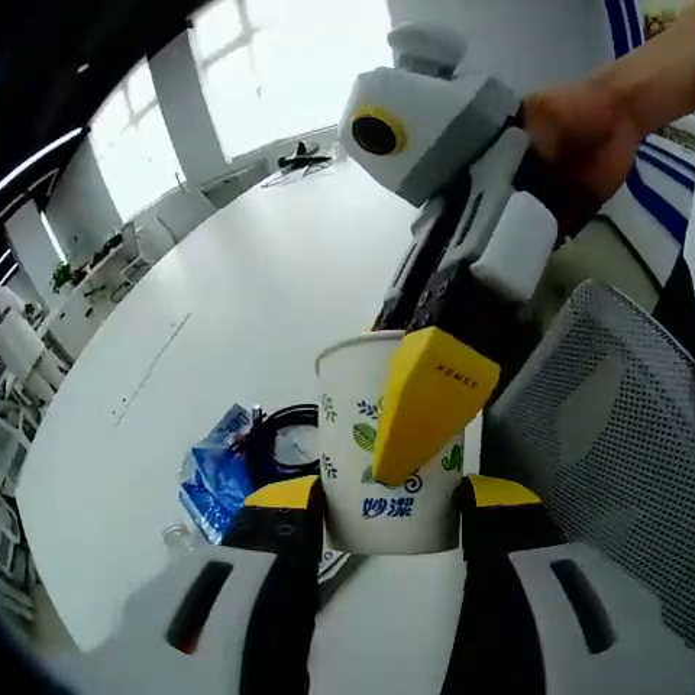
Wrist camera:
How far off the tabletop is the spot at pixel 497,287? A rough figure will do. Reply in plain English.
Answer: Its height is 21 cm.
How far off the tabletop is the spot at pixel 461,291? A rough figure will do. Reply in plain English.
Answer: Its height is 21 cm.
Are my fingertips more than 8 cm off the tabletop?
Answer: yes
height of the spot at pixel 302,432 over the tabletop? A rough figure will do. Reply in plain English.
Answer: It's 0 cm up.
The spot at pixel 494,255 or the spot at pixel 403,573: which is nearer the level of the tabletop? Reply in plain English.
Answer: It's the spot at pixel 403,573.
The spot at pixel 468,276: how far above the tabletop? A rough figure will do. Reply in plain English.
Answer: It's 21 cm up.
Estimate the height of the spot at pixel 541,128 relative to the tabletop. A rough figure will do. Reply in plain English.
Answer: It's 24 cm up.
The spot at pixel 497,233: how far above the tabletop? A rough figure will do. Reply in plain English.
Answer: It's 22 cm up.
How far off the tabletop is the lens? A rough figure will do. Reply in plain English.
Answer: It's 26 cm up.
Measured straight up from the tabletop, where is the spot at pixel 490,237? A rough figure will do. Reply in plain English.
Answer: It's 22 cm up.
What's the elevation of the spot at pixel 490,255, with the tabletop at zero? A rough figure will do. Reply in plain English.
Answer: It's 21 cm up.
